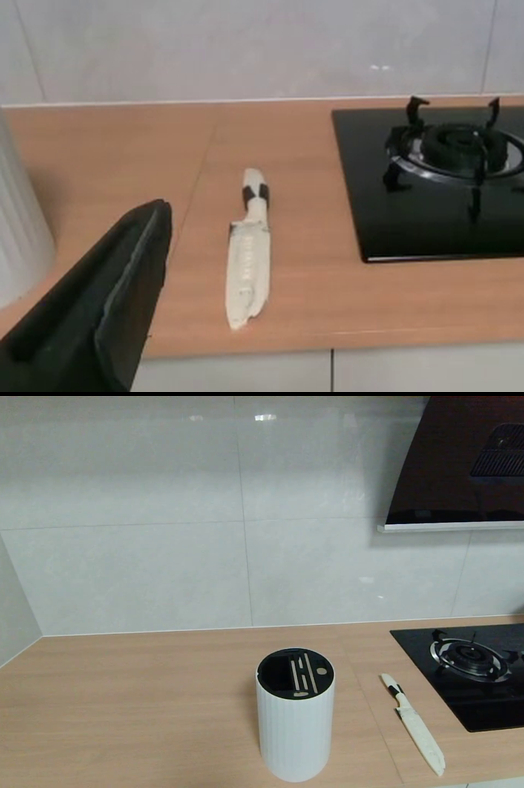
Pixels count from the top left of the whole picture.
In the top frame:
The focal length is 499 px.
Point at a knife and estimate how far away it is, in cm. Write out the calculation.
Pixel: (247, 248)
Edge pixels: (229, 249), (270, 249)
Apparent size = 270 - 229 = 41 px
Real size: about 3.9 cm
Distance from the camera = focal length * real size / apparent size = 499 * 3.9 / 41 = 47.5 cm
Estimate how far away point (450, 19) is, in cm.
85.5
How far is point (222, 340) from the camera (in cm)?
40.7
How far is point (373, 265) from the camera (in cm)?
46.9
